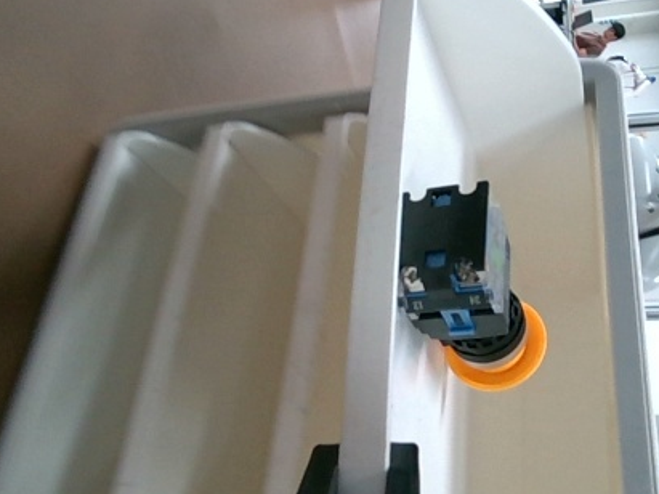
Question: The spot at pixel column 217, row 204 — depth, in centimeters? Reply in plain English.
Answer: The spot at pixel column 217, row 204 appears at a camera distance of 32.7 centimeters.

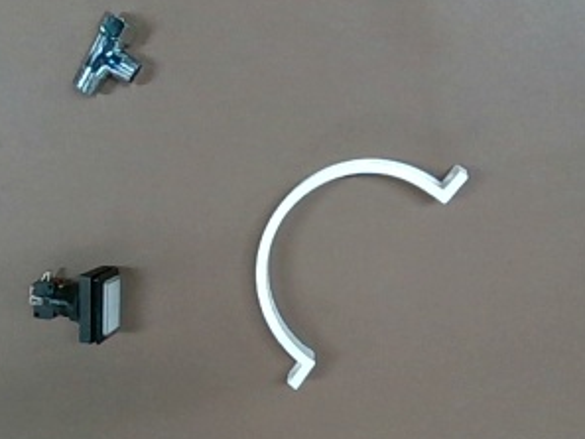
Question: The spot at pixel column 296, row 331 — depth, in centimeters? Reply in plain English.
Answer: The spot at pixel column 296, row 331 appears at a camera distance of 56.7 centimeters.

